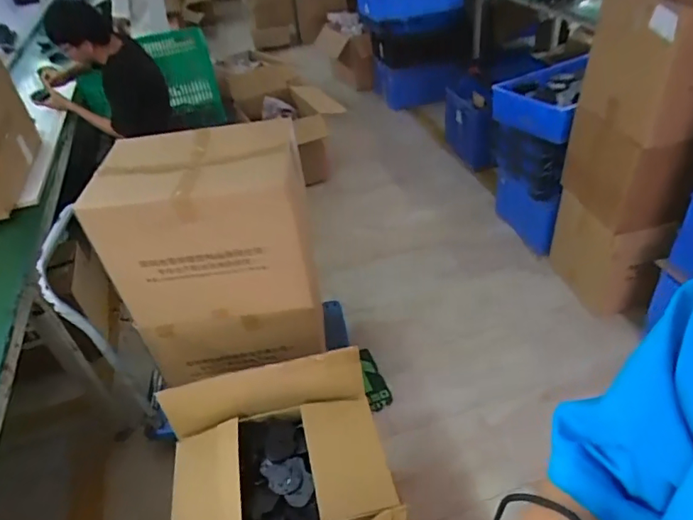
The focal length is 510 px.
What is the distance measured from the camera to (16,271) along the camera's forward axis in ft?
5.67

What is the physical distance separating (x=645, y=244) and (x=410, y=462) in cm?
115.3

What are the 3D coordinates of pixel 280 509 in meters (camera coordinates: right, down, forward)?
(-0.148, 0.563, 1.148)

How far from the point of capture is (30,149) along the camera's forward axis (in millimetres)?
1780

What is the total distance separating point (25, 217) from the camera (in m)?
1.66

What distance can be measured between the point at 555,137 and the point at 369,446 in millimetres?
1498

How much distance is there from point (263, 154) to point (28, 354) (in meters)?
0.96

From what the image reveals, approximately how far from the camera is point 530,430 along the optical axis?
1.69 meters

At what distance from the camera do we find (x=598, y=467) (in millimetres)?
341

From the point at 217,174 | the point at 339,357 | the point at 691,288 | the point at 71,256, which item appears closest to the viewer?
the point at 691,288

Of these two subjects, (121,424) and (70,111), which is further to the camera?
(70,111)

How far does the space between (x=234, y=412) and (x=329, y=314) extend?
652 millimetres

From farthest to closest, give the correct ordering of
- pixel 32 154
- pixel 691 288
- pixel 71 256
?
pixel 71 256 → pixel 32 154 → pixel 691 288

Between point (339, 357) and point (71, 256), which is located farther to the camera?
point (71, 256)

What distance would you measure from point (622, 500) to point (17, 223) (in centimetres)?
185.4

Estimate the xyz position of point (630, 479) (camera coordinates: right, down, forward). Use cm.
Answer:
(18.1, 14.0, 32.4)

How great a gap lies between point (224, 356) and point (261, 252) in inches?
17.01

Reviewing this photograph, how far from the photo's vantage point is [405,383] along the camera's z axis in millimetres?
2010

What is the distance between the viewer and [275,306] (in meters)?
1.45

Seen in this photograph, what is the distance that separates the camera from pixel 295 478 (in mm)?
1186

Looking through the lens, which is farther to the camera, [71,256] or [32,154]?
[71,256]

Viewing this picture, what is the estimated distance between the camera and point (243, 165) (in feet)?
3.78

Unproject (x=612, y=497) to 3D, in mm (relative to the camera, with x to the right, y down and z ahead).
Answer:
(169, 151, 324)
